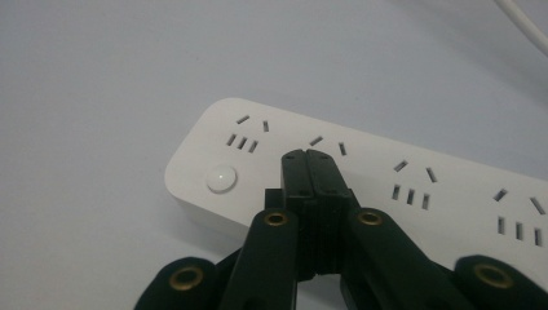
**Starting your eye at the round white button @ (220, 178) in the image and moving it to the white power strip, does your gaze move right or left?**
Right.

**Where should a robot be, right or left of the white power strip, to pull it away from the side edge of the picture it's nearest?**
Left.

